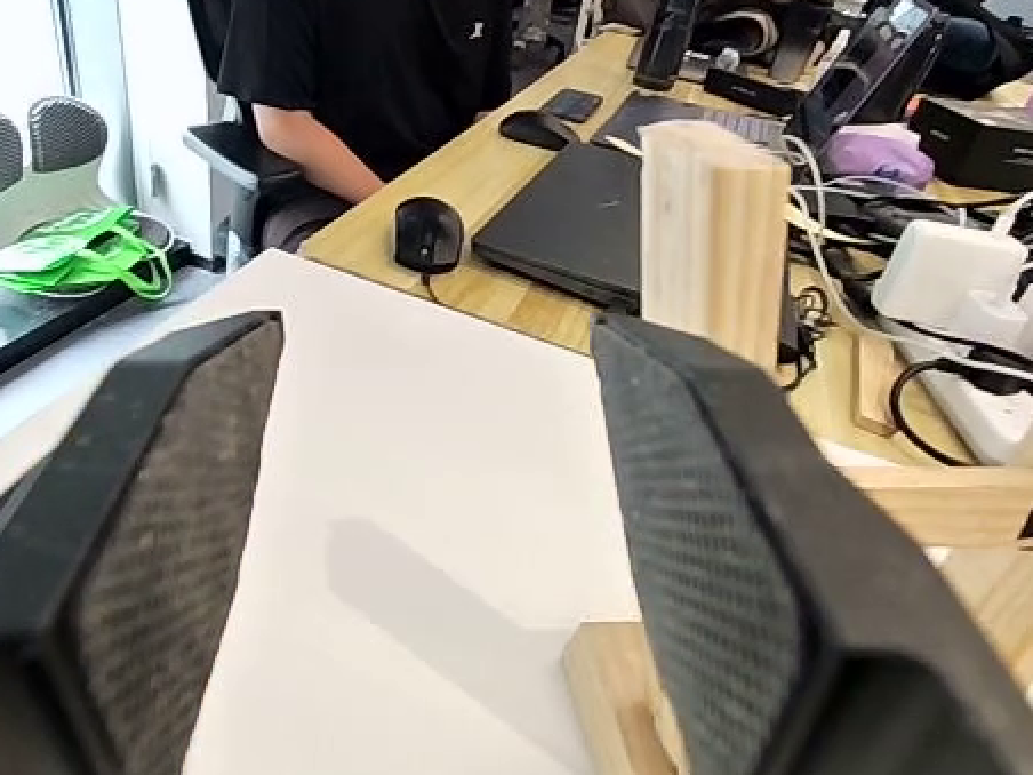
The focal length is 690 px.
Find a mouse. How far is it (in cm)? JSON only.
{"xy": [426, 227], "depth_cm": 56.9}
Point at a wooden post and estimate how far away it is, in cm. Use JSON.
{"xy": [734, 259], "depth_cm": 15.7}
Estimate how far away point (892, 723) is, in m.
0.048
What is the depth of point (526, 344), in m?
0.485
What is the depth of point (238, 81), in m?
0.996
